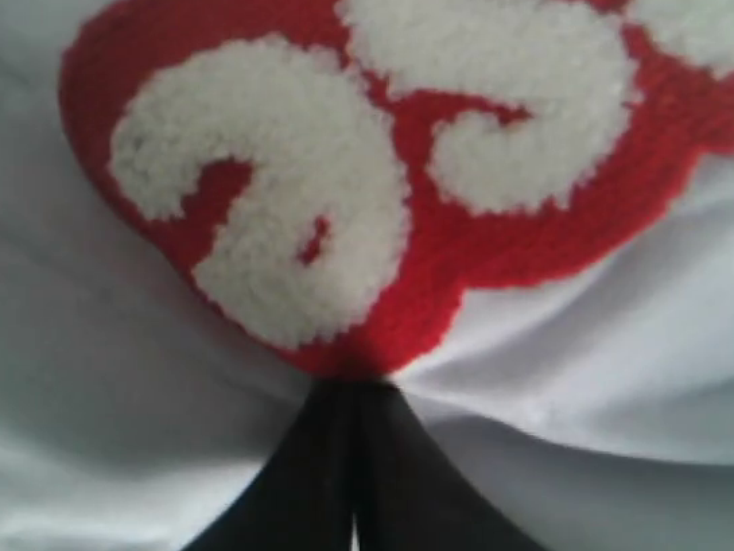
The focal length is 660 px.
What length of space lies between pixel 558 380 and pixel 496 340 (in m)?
0.012

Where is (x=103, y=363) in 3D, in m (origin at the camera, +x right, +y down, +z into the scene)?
(-0.045, 0.015, 0.113)

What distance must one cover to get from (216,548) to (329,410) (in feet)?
0.113

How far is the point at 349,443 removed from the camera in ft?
0.316

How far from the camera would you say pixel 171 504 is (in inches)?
4.73

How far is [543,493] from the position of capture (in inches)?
4.87

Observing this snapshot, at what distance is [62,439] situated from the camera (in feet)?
0.383

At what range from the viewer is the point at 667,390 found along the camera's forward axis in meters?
0.116

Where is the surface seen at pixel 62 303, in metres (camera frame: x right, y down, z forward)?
(-0.050, 0.005, 0.110)

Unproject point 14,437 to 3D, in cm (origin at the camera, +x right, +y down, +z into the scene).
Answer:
(-6.1, 2.8, 11.6)

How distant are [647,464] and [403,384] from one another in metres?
0.045

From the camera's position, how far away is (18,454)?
118mm

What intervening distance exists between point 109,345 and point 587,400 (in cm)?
8.1

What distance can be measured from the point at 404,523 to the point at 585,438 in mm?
56

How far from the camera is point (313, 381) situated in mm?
115

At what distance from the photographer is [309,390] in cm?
11.3

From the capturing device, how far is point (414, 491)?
0.080 meters
